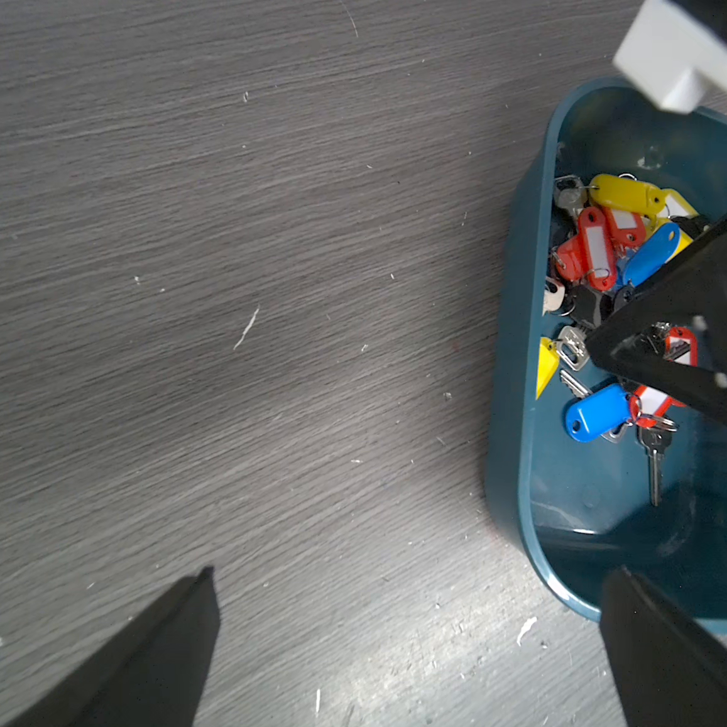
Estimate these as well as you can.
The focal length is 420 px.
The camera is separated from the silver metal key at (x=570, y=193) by 26.1 centimetres.
